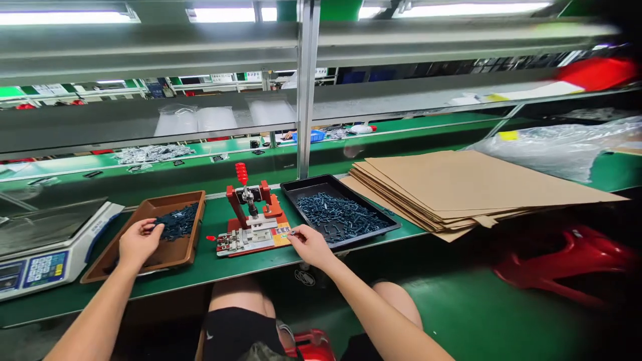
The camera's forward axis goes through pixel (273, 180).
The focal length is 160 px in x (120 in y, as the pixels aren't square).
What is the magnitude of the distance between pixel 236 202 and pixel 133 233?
256 mm

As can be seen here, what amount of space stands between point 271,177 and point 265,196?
3.265 ft

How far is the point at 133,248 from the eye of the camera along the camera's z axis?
0.35 metres

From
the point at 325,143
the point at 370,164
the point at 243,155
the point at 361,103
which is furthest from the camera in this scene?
the point at 325,143

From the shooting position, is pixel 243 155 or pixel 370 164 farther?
pixel 243 155

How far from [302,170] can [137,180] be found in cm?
116.6

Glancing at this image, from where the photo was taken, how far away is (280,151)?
1.29 m

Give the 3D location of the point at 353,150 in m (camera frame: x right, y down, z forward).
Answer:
(0.849, -0.425, 1.664)

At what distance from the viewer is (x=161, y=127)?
0.55 m

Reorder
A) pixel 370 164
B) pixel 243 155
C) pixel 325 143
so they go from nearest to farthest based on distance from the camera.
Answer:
pixel 370 164
pixel 243 155
pixel 325 143

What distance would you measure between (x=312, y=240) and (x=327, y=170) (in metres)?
0.74

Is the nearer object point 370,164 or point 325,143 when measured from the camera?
point 370,164

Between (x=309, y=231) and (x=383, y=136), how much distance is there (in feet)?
5.34

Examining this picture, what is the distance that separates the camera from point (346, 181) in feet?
2.53

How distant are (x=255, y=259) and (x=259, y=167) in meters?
0.92

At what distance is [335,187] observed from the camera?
0.73m

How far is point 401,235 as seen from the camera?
19.66 inches

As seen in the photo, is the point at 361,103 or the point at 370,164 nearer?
the point at 361,103

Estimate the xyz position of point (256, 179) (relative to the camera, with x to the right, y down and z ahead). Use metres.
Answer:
(-0.146, -0.009, 1.332)

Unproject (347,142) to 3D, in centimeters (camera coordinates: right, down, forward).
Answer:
(85.1, -58.7, 180.2)

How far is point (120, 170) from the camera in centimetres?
111.0

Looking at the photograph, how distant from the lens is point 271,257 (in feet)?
1.47

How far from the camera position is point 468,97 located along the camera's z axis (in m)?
0.66
